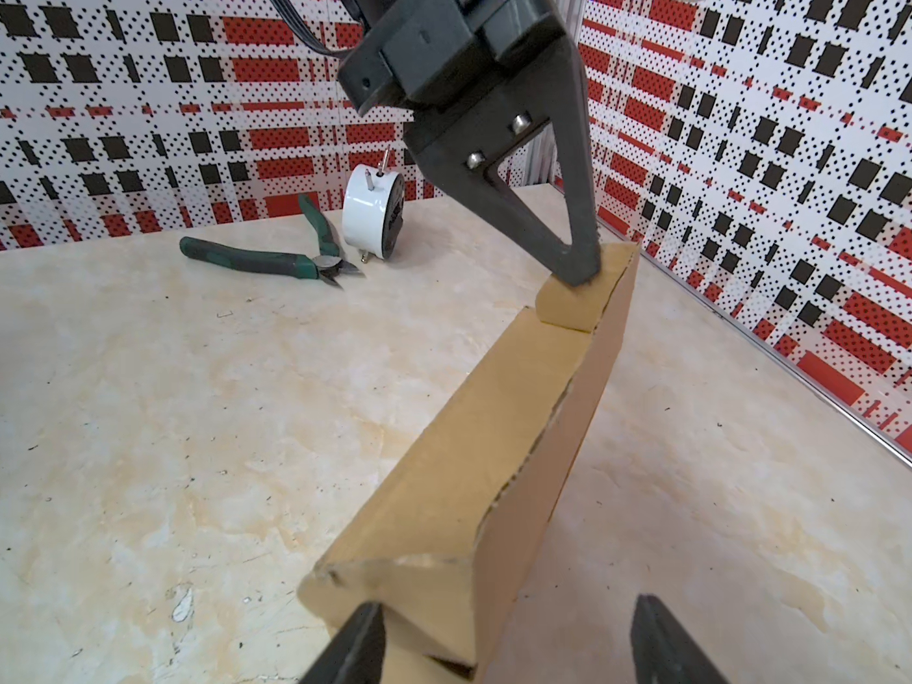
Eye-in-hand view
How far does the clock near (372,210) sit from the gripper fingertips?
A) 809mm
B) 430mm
B
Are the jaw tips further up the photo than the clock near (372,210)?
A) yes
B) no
B
